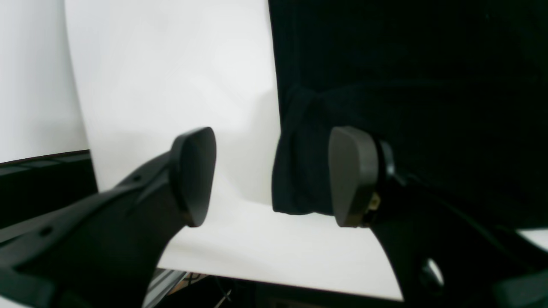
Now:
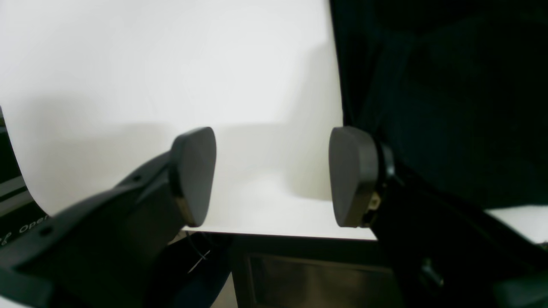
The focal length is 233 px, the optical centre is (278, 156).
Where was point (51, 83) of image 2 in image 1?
[142, 144]
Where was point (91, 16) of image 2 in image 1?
[186, 101]
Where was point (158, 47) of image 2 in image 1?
[237, 128]
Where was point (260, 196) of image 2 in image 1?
[310, 249]
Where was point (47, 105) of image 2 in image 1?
[135, 160]
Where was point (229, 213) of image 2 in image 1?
[281, 261]
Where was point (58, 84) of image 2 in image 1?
[149, 146]
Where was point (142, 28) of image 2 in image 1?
[226, 114]
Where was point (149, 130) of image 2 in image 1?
[220, 187]
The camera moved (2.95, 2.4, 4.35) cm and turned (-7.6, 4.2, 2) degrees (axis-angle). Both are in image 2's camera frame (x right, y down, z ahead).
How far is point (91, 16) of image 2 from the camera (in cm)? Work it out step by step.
Match in image 1: (186, 101)
Lens distortion: small
Corrected for the turn = (186, 101) rotated by (7.6, -4.2, -2) degrees = (159, 68)
Disparity in x = 159 − 91 = 68 px
Pixels from centre = 159 − 278 = -119 px
Depth = (focal length × move right − pixels from centre × move ahead) / disparity = (233 × 2.95 − (-119) × 4.35) / 68 = (687.35 − (-517.65)) / 68 = 1205 / 68 = 17.7 cm
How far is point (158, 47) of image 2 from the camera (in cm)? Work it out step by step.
Match in image 1: (237, 128)
Lens distortion: small
Corrected for the turn = (237, 128) rotated by (7.6, -4.2, -2) degrees = (216, 97)
Disparity in x = 216 − 158 = 58 px
Pixels from centre = 216 − 278 = -62 px
Depth = (focal length × move right − pixels from centre × move ahead) / disparity = (233 × 2.95 − (-62) × 4.35) / 58 = (687.35 − (-269.7)) / 58 = 957.05 / 58 = 16.5 cm
